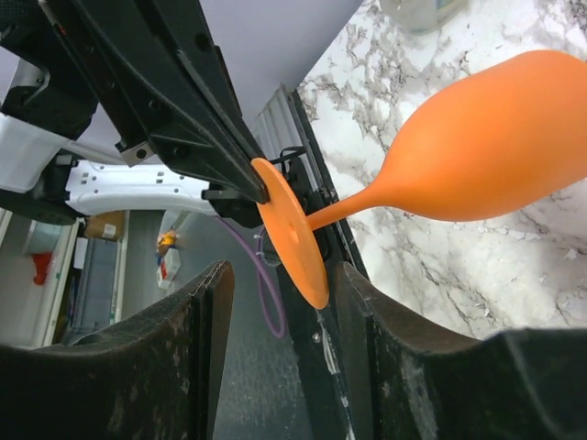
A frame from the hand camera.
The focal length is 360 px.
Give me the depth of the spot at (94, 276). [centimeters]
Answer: 205.9 centimeters, roughly.
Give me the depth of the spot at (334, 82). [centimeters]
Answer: 56.4 centimeters, roughly.
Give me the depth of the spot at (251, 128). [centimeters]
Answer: 75.4 centimeters, roughly.
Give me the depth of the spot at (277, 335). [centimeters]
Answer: 51.1 centimeters, roughly.
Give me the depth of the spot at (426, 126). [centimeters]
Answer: 17.3 centimeters, roughly.
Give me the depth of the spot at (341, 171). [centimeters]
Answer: 49.6 centimeters, roughly.
